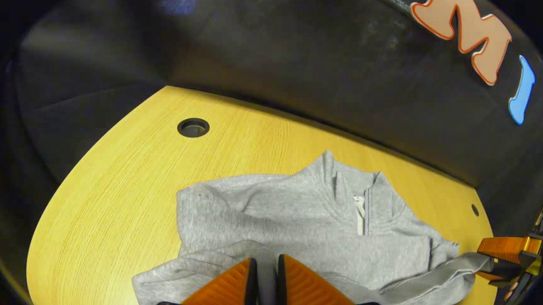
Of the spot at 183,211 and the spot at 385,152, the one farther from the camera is the spot at 385,152.
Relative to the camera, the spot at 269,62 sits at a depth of 30.0 cm.
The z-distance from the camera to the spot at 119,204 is 17.4 cm.
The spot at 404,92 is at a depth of 30.4 cm.
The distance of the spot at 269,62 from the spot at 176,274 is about 33.8 cm.
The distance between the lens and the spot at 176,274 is 12.2 cm.
